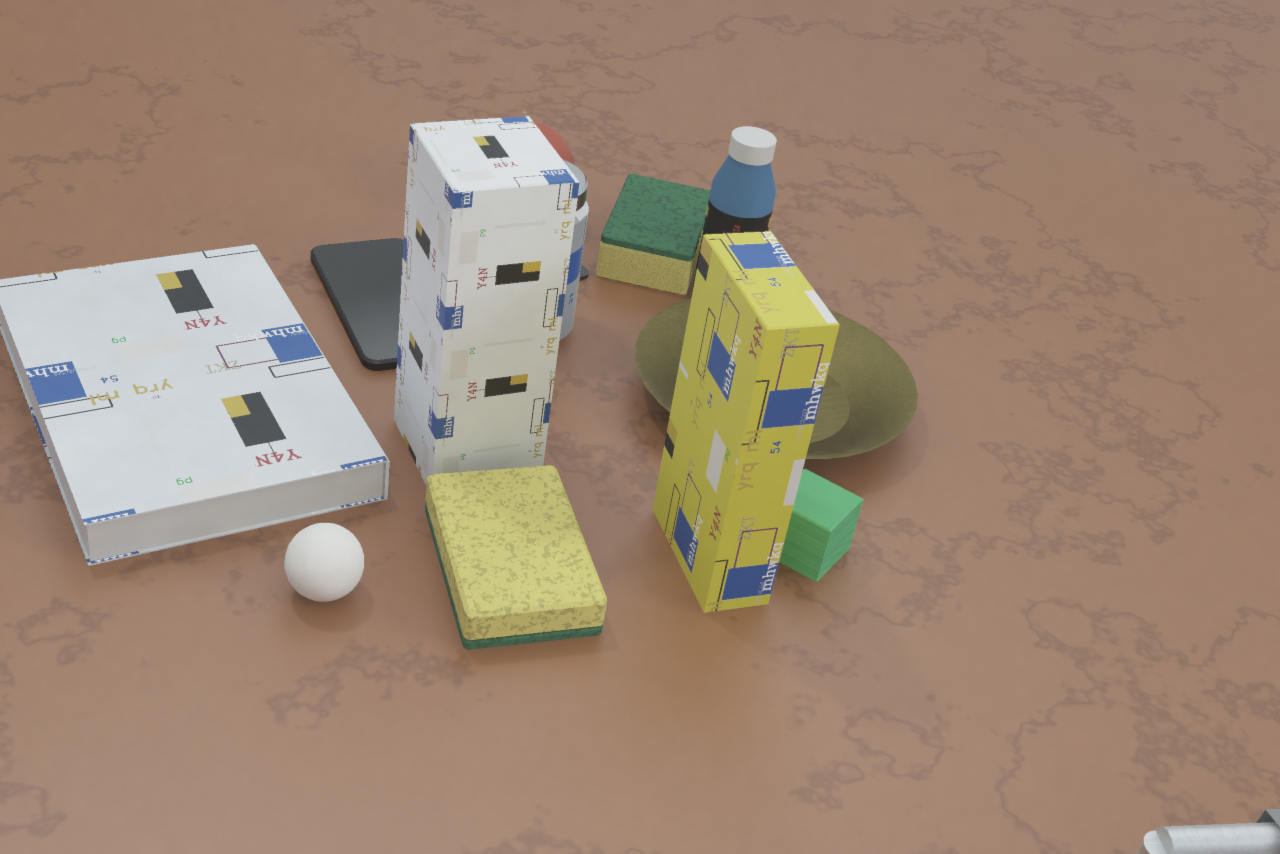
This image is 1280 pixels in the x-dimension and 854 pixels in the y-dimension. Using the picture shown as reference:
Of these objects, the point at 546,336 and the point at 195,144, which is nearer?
the point at 546,336

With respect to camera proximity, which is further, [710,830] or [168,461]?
[168,461]

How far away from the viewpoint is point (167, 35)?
1302 mm

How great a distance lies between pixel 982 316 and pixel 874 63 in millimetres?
436

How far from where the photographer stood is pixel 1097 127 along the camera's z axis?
4.647ft

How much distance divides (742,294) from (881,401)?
27.1 centimetres

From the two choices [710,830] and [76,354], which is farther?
[76,354]

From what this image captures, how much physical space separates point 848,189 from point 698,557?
1.681ft

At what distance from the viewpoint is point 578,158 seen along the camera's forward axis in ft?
4.026

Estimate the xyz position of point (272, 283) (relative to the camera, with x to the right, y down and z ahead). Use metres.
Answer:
(-0.230, -0.090, 0.974)

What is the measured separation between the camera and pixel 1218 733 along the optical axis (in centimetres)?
81.0

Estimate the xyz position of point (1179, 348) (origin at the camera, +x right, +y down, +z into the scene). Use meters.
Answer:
(0.389, -0.057, 1.120)

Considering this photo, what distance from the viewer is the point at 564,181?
782 millimetres

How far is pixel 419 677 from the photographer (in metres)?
0.764

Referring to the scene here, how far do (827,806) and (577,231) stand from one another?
398 millimetres

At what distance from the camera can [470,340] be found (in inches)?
32.21

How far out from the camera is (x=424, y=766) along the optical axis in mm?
720
